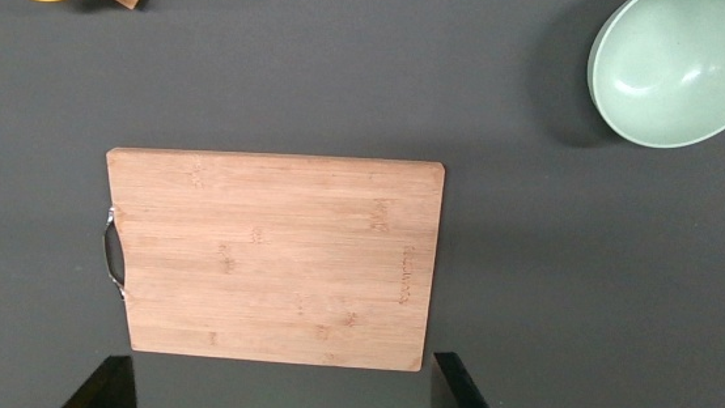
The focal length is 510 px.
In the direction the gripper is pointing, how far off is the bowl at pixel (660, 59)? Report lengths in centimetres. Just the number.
29
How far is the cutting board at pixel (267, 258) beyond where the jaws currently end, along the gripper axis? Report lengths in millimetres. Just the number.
359
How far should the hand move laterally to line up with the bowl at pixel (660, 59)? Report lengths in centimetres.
right: 31
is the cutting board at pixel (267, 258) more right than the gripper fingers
Nope
